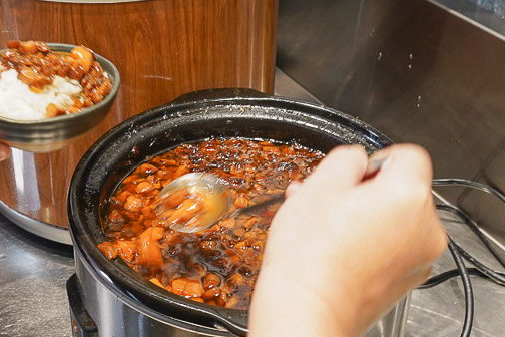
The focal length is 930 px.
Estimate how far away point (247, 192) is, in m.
0.834
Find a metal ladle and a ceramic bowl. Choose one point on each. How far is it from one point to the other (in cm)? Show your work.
Metal ladle: at (215, 200), depth ≈ 81.2 cm
Ceramic bowl: at (40, 127), depth ≈ 78.3 cm
Gap across the image ≈ 16.3 cm
Depth gap = 81.2 − 78.3 = 2.9 cm
Straight-line distance = √(gap across the image² + depth gap²) = √(16.3² + 2.9²) = 16.6 cm
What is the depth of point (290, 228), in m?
0.596
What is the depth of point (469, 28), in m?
1.030
